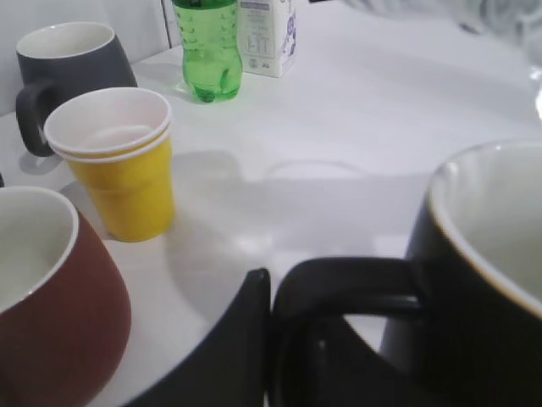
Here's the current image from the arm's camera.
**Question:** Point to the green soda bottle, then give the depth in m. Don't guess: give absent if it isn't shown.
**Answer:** (207, 46), 0.39 metres

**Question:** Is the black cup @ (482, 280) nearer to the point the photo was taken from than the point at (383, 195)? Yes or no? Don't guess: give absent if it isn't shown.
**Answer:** yes

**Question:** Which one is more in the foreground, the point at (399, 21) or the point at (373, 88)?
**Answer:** the point at (373, 88)

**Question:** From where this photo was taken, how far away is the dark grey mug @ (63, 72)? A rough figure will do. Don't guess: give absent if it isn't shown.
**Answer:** around 0.32 metres

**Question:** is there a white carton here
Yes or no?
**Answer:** yes

